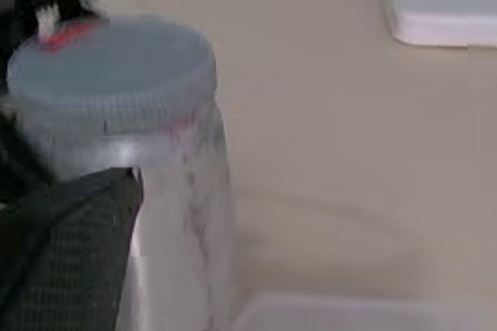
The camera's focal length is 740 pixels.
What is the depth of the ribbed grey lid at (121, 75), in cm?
19.8
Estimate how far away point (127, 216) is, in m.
0.101
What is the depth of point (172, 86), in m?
0.197
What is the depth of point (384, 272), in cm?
38.7
